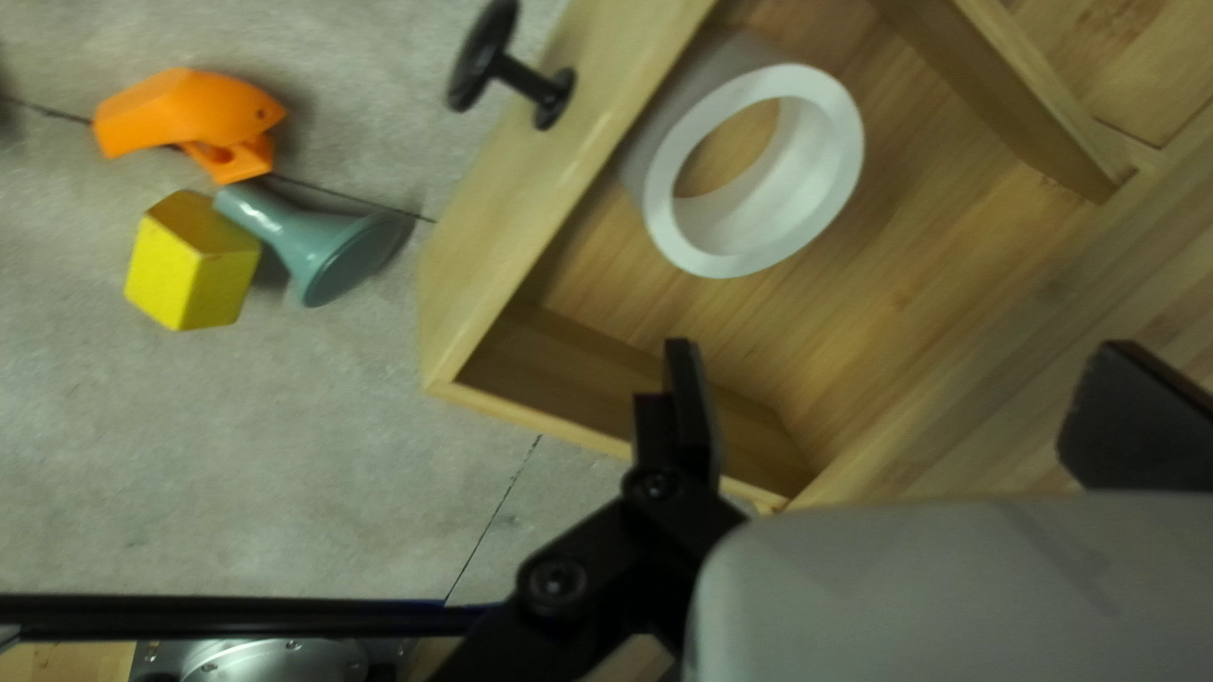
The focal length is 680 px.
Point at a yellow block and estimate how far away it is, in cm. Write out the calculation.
Location: (196, 254)
Endpoints: (168, 327), (211, 207)
Apparent size = sqrt((211 - 168)**2 + (327 - 207)**2) = 127 px
True size ~ 5.0 cm
Depth = focal length * true size / apparent size = 680 * 5.0 / 127 = 26.8 cm
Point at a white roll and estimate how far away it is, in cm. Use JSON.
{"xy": [726, 233], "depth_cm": 21.1}
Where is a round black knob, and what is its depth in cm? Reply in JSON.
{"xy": [482, 65], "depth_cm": 15.0}
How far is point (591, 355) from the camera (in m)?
0.241
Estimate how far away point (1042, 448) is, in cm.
26.0
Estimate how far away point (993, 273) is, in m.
0.257
